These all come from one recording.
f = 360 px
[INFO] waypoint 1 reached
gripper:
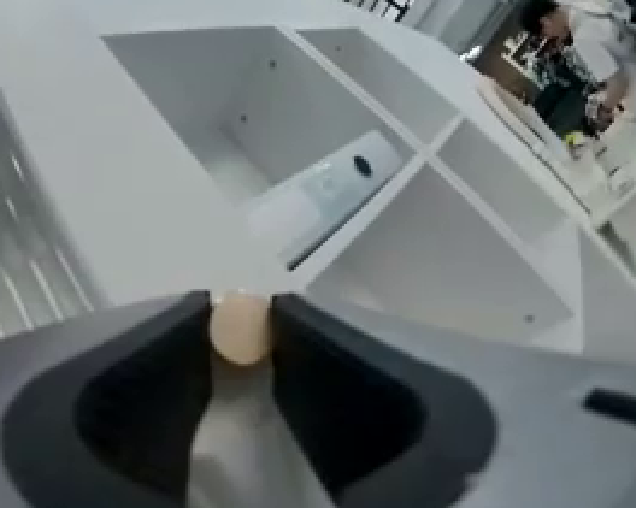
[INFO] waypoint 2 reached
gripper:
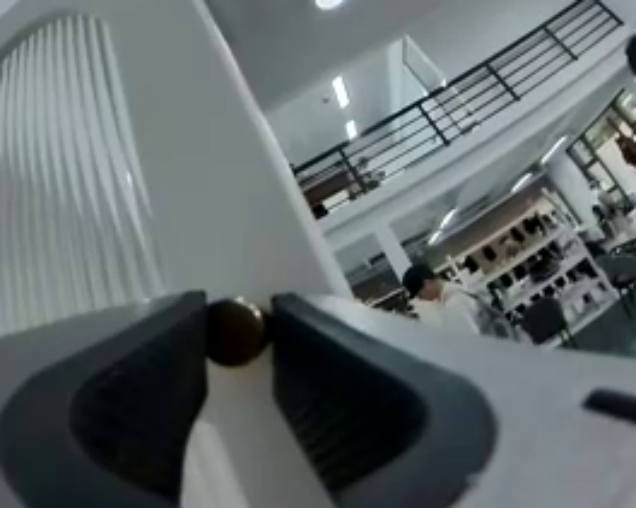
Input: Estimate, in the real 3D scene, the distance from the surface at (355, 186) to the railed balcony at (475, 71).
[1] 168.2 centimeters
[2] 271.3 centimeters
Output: 2
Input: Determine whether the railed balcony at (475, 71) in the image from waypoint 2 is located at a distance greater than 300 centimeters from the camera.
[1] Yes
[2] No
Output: 1
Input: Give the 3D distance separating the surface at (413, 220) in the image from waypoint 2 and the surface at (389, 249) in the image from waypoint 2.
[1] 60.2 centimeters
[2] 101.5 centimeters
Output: 2
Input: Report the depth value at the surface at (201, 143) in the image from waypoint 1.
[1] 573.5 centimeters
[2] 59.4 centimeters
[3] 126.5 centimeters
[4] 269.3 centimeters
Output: 2
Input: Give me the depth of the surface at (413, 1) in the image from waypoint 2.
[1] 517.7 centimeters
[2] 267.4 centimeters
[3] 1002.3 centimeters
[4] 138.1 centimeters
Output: 1
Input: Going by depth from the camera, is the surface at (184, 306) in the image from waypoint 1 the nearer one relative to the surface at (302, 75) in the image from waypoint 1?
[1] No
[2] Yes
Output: 2
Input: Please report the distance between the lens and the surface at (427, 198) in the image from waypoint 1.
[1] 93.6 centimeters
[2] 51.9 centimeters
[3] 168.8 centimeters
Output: 2
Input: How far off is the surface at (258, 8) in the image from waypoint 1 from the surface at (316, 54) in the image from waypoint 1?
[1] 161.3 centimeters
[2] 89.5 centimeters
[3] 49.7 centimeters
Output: 2
